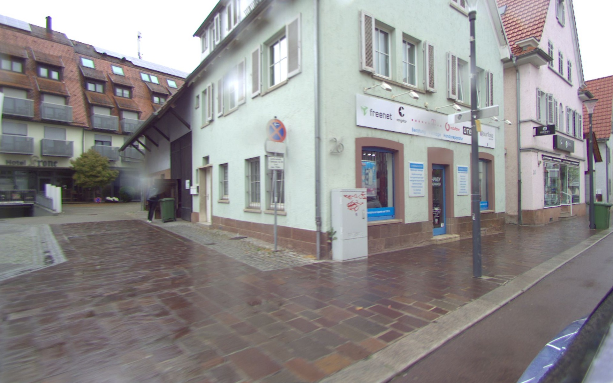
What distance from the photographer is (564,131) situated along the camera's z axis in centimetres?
1716

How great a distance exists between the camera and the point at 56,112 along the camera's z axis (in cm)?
2594

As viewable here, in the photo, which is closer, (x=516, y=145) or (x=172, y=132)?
(x=516, y=145)

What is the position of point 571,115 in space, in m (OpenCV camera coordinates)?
(15.61, -4.04, 18.36)

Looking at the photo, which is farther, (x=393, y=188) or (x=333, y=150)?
(x=393, y=188)

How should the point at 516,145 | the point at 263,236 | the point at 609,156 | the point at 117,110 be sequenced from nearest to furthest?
1. the point at 263,236
2. the point at 516,145
3. the point at 609,156
4. the point at 117,110

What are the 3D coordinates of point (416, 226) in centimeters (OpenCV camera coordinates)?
(304, 99, 847)

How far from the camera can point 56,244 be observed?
9119mm

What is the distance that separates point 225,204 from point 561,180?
61.7 ft

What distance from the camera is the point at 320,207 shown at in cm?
677

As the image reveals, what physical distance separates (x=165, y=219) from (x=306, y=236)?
9.67 m

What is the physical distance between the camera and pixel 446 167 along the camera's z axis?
31.8 ft

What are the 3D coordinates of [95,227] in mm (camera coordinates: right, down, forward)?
(-8594, 1572, 13177)

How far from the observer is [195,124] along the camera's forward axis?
1373 cm

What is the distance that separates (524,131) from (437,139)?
26.5ft

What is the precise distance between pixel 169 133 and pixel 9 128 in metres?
17.6

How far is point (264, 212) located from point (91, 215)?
642 inches

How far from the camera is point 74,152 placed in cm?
2786

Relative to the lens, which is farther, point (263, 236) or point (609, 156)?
point (609, 156)

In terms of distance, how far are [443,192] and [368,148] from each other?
3557 millimetres

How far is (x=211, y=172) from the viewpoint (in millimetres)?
12022

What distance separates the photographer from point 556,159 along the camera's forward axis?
52.7 feet

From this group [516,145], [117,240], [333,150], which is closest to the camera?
[333,150]
